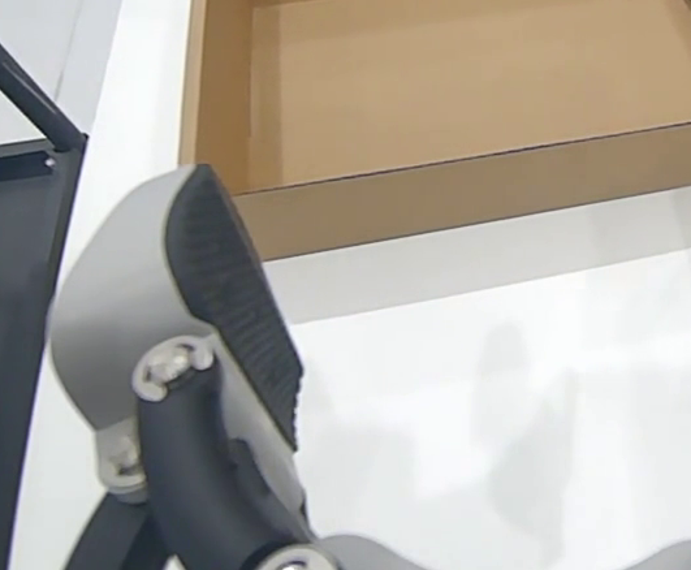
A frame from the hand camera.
Input: Find which of the spot at pixel <561, 436> and the spot at pixel <86, 189> lies farther from the camera.
(1) the spot at pixel <561, 436>
(2) the spot at pixel <86, 189>
Output: 2
Input: Find which of the spot at pixel <201, 115> and the spot at pixel <197, 551> lies farther from the camera.
(1) the spot at pixel <197, 551>
(2) the spot at pixel <201, 115>
Output: 2
Input: Tell me how far into the scene the spot at pixel <363, 368> sits, measured from the camera.
(1) 30.5 cm
(2) 51.1 cm
Output: 1
Input: Report the point-to-point distance between the spot at pixel <201, 115> and the spot at pixel <363, 368>.
(1) 8.9 cm
(2) 13.9 cm
(3) 21.6 cm
Output: 2
Input: Tell me the distance from the viewpoint to the spot at pixel <335, 306>.
(1) 32.0 cm
(2) 60.1 cm
Output: 1
Input: In three-dimensional space, how far apart are the spot at pixel <447, 417> and the spot at pixel <197, 551>?
(1) 10.8 cm
(2) 22.1 cm
(3) 92.9 cm
(4) 45.4 cm
Output: 2
